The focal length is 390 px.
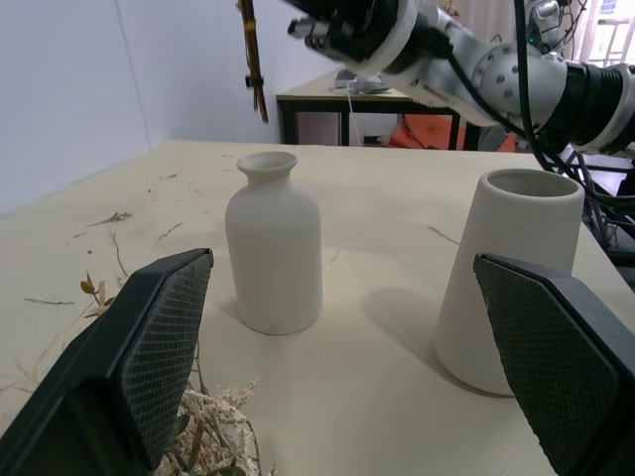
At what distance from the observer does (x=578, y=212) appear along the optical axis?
0.695 feet

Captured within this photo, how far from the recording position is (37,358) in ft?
1.032

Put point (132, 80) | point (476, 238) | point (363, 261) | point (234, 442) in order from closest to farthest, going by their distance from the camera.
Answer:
1. point (234, 442)
2. point (476, 238)
3. point (363, 261)
4. point (132, 80)

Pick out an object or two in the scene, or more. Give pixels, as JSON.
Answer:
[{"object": "dark-framed table", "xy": [327, 104]}]

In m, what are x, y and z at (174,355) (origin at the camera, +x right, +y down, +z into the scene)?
(-0.028, 0.023, 0.076)

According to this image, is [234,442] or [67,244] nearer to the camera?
[234,442]

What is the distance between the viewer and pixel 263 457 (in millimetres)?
229

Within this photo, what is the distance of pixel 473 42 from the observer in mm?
281

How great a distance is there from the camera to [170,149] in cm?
87.2

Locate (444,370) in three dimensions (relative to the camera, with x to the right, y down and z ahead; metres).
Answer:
(0.092, 0.095, 0.282)

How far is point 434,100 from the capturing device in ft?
1.017

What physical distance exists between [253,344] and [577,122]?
1.000 ft

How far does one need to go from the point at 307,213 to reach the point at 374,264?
14.9cm

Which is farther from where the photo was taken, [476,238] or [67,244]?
[67,244]

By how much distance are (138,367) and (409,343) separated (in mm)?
273

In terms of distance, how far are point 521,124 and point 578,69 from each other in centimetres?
5.7

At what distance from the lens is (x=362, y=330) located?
32.7 centimetres

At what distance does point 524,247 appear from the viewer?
22.2cm
